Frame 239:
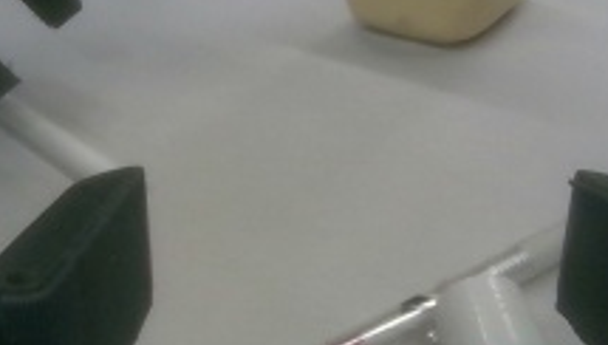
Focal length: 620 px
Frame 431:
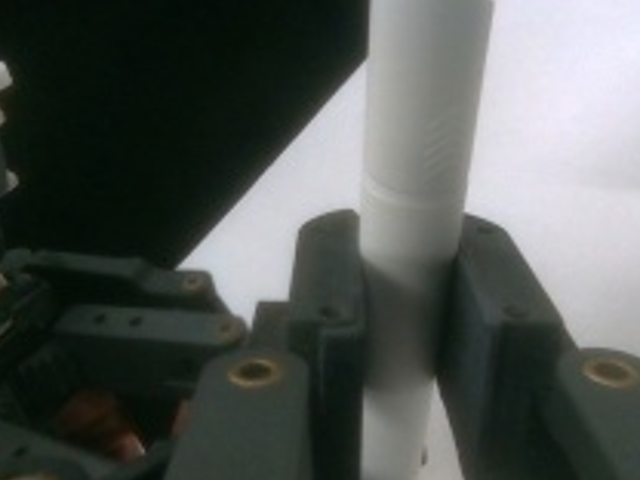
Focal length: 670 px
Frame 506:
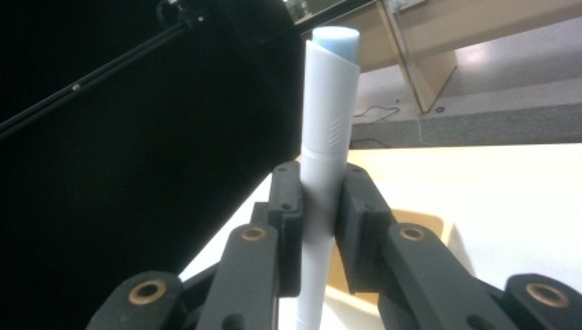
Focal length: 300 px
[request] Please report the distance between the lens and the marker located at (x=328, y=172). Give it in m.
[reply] 0.086 meters
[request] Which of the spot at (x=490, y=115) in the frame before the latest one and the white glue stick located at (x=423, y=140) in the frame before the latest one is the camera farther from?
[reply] The spot at (x=490, y=115) in the frame before the latest one
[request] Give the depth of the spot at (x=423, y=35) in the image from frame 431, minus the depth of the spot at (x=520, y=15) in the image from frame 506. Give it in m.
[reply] -1.171 meters
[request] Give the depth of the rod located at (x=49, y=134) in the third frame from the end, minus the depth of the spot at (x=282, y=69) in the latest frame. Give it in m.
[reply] -1.111 meters
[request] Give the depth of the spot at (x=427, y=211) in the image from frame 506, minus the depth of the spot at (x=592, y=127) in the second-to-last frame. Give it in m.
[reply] -0.093 meters
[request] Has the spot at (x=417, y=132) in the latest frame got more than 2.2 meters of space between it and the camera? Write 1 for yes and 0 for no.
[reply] 0
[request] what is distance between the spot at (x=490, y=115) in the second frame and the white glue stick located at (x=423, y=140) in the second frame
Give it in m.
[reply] 0.294 meters
